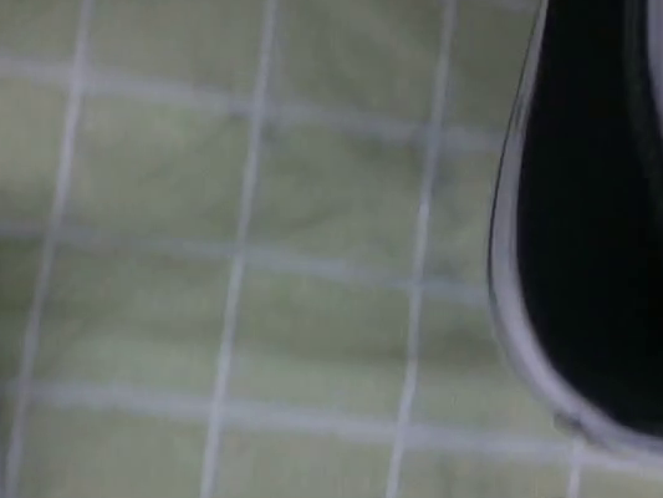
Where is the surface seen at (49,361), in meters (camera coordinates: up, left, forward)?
(-0.029, 0.073, 0.289)

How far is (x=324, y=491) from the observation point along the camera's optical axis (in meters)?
0.292

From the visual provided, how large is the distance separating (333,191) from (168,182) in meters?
0.044

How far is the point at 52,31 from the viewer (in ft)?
0.989

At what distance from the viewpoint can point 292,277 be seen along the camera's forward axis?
29.9 cm

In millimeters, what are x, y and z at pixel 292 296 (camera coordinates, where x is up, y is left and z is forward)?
(-13, 10, 299)

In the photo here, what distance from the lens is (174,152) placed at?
0.301 m

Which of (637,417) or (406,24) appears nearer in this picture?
(637,417)

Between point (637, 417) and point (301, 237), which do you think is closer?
point (637, 417)

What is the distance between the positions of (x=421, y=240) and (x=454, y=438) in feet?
0.176

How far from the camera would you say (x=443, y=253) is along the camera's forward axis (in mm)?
305

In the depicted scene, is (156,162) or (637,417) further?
(156,162)

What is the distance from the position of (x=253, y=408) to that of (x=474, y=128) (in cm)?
9.7

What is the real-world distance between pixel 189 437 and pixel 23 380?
0.149ft

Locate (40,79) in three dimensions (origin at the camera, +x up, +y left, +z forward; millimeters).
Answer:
(45, 77, 299)

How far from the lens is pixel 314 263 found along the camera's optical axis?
0.301 meters

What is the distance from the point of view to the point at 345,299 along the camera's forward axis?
30.0 centimetres

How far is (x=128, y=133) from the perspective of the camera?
300 millimetres

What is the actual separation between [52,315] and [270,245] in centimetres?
6.0

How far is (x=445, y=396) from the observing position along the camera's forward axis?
0.300m

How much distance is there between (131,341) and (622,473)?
0.136 metres
